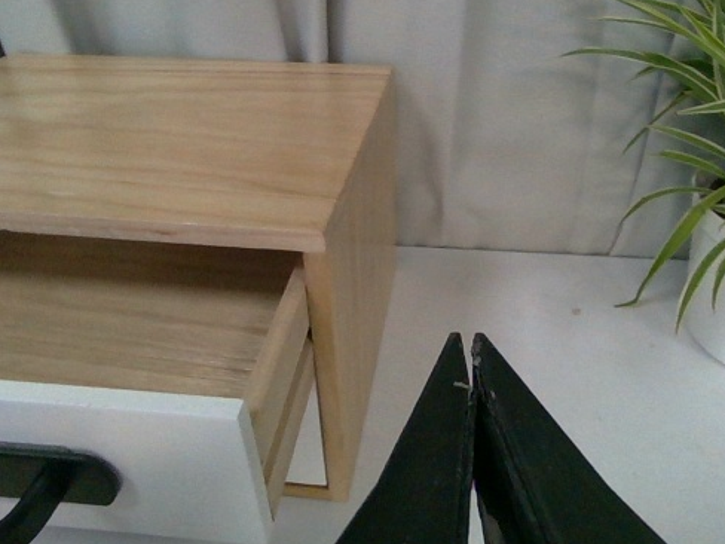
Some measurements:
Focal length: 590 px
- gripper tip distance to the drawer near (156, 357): 0.26 meters
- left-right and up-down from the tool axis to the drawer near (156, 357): left by 0.14 meters and down by 0.16 meters
